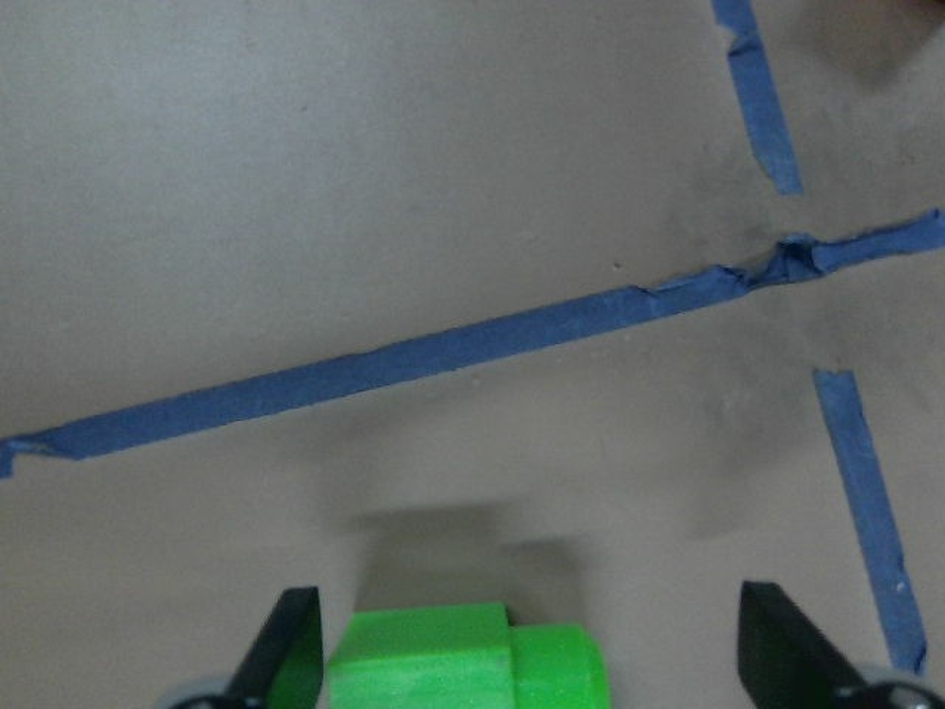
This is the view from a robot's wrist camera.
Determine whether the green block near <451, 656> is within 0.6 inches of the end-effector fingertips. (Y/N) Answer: N
